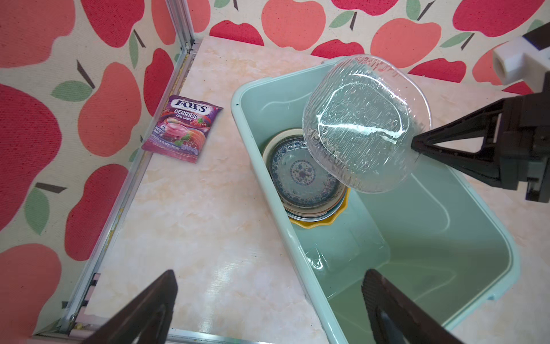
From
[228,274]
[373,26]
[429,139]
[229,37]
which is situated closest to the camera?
[429,139]

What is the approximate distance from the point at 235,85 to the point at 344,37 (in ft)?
1.19

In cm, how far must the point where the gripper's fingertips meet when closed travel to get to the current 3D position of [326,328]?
13.2

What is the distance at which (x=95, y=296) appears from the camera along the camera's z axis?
327mm

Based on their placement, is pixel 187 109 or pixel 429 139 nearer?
pixel 429 139

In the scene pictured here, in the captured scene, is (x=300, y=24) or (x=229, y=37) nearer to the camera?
(x=300, y=24)

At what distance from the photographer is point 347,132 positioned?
23.7cm

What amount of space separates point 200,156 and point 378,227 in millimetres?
423

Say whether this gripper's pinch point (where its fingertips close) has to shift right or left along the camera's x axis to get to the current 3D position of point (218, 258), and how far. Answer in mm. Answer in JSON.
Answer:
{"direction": "left", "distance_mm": 99}

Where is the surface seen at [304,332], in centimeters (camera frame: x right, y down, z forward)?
(5.9, 26.5, 33.4)

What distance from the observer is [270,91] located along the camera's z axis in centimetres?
31.5

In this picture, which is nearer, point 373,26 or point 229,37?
point 373,26

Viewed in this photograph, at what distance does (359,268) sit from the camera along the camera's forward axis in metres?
0.38

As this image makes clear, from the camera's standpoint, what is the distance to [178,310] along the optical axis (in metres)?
0.33

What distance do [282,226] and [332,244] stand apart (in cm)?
23.1

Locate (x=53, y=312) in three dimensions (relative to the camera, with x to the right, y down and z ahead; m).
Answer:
(-0.372, 0.231, 0.329)

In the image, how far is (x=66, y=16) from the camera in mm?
287

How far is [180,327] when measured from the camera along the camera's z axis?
322mm

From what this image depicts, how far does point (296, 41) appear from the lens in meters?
0.62

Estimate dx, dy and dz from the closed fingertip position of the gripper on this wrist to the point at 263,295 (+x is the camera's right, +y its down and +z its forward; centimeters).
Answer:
(-1.2, 16.4, 25.4)

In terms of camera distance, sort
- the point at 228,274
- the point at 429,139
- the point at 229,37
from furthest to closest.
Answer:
the point at 229,37 > the point at 228,274 > the point at 429,139

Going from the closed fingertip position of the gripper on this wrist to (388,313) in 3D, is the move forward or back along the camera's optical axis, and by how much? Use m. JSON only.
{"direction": "back", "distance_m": 0.019}

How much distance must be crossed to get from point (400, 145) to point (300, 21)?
508 mm

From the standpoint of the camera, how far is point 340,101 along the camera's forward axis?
0.24m

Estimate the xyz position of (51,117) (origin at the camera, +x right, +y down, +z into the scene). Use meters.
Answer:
(-0.327, -0.071, 0.286)

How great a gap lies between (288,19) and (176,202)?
1.847ft

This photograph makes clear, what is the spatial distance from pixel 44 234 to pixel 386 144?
1.686 ft
